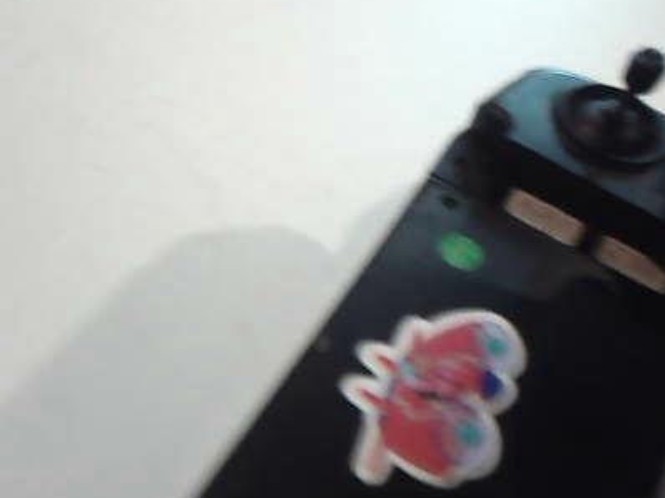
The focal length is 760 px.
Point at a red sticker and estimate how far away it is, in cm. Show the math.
Position in the image: (436, 396)
Edges: (348, 399), (515, 399)
Size in pixels = 515 - 348 = 167 px
Actual size ≈ 3.5 cm
Depth = focal length × actual size / size in pixels = 760 × 3.5 / 167 = 15.9 cm
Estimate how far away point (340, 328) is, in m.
0.16
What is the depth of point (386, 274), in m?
0.17
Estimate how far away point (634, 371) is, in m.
0.17
